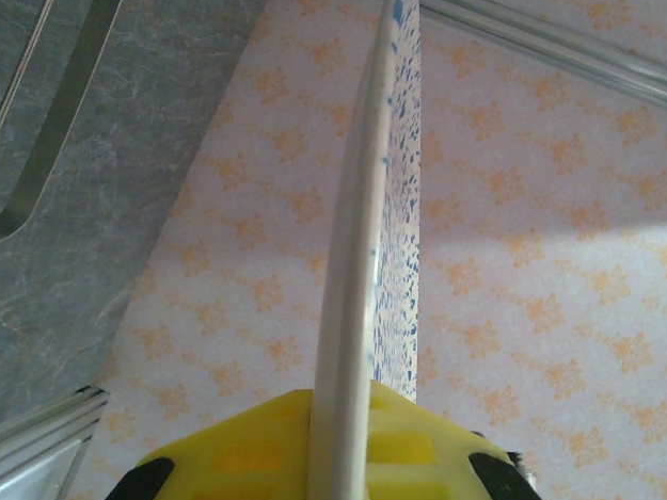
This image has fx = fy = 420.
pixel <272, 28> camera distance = 0.625m
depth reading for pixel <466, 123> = 0.599m
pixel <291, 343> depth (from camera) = 0.616m
